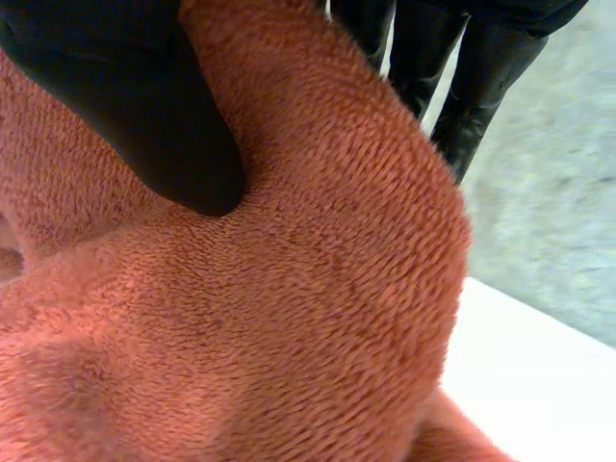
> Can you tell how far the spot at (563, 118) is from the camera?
17 in
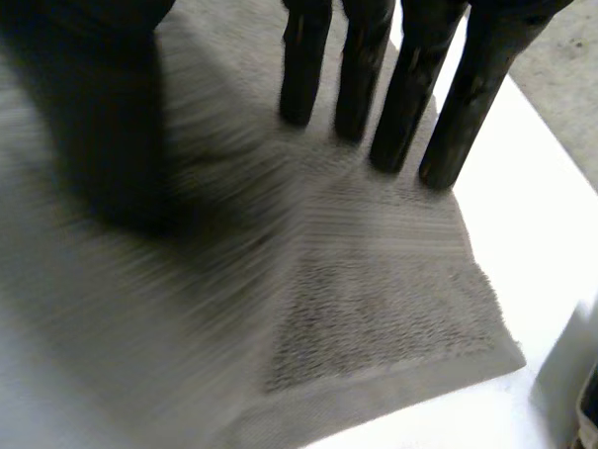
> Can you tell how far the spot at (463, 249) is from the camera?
10 in
